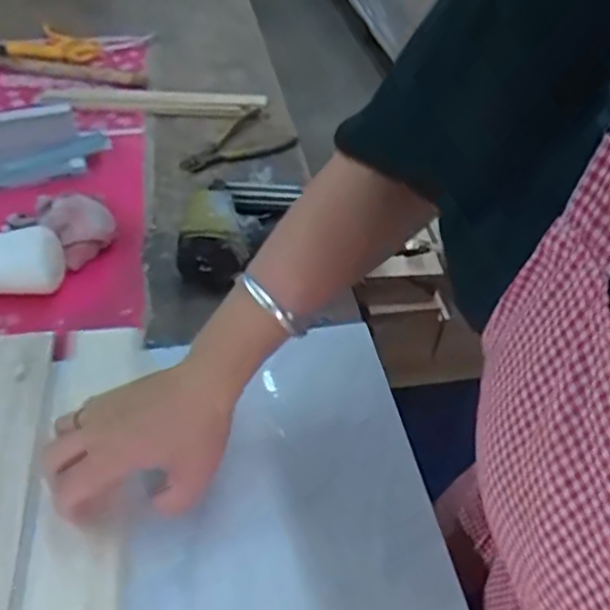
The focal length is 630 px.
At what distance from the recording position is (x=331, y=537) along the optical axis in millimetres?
456

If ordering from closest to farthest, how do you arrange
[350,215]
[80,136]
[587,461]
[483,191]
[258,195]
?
[587,461] → [483,191] → [350,215] → [258,195] → [80,136]

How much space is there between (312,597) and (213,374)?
166 mm

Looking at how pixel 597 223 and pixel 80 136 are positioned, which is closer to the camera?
pixel 597 223

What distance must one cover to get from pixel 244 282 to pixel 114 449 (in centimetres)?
14.1

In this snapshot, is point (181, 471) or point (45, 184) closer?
point (181, 471)

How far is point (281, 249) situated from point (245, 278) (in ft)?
0.10

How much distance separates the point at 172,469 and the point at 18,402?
18.5cm

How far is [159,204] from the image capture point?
728 millimetres

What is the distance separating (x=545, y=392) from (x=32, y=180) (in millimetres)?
698

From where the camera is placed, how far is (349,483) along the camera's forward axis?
492 mm

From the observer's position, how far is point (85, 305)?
627mm

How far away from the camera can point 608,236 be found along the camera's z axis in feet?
0.65

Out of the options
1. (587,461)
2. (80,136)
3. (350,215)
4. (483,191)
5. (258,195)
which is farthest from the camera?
(80,136)

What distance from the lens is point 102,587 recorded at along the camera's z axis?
41.2 cm

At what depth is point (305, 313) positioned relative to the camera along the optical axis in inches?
17.12

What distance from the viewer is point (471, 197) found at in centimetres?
26.2

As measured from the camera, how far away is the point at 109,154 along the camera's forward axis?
32.49 inches

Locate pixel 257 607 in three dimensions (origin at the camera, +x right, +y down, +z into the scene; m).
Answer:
(-0.032, 0.202, 0.420)

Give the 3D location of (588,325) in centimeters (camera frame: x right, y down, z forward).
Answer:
(9.1, 0.6, 20.0)

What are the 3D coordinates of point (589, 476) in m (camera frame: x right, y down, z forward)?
(0.087, 0.053, 0.190)

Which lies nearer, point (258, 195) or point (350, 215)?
point (350, 215)

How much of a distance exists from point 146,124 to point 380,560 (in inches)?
25.56
